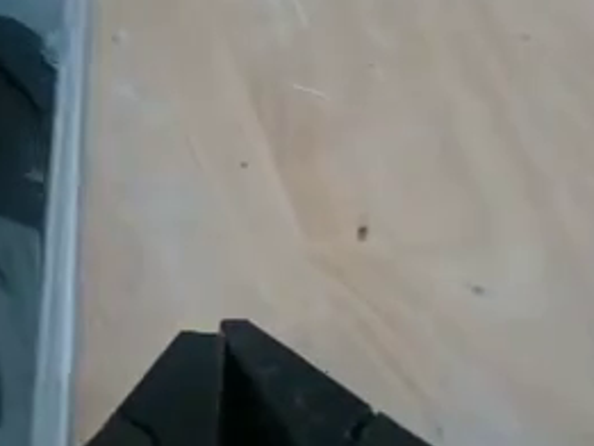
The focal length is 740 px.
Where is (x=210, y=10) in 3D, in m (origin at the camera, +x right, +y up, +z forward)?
(-0.017, 0.040, 0.140)

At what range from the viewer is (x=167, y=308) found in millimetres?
110

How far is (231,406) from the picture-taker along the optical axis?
8.7 centimetres

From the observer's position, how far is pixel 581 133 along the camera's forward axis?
0.396 feet

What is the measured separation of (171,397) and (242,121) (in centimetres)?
6.1

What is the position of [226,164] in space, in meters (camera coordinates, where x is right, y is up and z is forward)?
(-0.012, 0.010, 0.122)

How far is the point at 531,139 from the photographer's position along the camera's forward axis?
121 mm

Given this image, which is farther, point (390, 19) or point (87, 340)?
point (390, 19)

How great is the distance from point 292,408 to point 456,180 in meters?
0.054

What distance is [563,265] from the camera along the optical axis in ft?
0.361

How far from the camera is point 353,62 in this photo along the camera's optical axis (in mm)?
131

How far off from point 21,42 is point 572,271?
0.122 metres

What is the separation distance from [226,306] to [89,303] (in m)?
0.021

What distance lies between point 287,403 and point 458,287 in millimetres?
40

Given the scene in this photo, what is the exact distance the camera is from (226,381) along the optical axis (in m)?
0.088

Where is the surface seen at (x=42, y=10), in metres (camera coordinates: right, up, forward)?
(-0.059, 0.050, 0.163)

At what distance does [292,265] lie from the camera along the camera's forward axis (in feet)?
0.367

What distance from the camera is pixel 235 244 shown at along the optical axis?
0.375ft

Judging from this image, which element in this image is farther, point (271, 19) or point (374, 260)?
point (271, 19)

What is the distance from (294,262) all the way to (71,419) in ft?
0.133

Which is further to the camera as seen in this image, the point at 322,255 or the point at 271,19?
the point at 271,19
